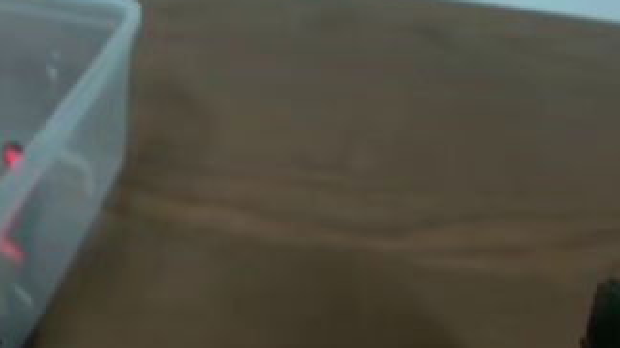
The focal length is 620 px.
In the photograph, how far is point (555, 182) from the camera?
15.79 inches

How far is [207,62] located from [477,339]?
269 millimetres

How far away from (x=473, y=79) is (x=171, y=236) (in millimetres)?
281

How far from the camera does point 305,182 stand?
368 mm

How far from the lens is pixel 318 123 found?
0.415 metres

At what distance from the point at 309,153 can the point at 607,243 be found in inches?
7.03

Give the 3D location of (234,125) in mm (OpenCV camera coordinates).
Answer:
(-49, -32, 401)

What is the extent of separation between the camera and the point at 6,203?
19.8cm

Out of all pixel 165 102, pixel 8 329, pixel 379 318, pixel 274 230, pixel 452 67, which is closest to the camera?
pixel 8 329

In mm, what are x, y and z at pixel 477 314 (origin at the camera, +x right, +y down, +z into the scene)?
(80, 67, 312)

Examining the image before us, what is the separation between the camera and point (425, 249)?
0.341 meters

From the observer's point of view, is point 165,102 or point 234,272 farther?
point 165,102

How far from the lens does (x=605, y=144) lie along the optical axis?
1.447ft

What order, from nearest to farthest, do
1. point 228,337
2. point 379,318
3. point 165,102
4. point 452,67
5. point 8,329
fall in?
point 8,329 < point 228,337 < point 379,318 < point 165,102 < point 452,67

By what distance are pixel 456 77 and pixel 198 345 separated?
0.306m

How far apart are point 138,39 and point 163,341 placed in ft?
0.879

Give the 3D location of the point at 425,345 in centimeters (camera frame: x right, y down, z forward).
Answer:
(5.2, 7.7, 29.6)

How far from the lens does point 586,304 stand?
32.8 centimetres

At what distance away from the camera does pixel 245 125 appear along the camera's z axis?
0.403 meters

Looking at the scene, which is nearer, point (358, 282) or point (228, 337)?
point (228, 337)

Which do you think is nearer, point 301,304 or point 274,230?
point 301,304

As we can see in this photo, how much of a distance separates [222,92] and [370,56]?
0.133 metres

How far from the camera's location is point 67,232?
0.290 m
